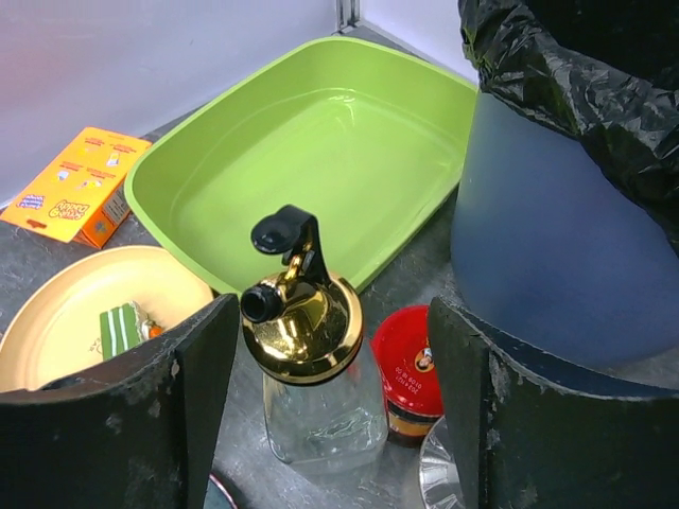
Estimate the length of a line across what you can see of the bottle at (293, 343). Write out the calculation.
Physical size ≈ 3.1 cm
Edges: (251, 353), (362, 328)
Size in the image = √((362 - 251)² + (353 - 328)²) = 114 px
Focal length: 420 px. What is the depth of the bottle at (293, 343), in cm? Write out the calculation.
Depth = focal length × physical size / size in the image = 420 × 3.1 / 114 = 11.4 cm
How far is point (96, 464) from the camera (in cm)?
6.2
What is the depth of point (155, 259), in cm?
42.8
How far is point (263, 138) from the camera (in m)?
0.538
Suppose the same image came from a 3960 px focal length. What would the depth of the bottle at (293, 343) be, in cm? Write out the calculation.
Depth = focal length × physical size / size in the image = 3960 × 3.1 / 114 = 107.7 cm
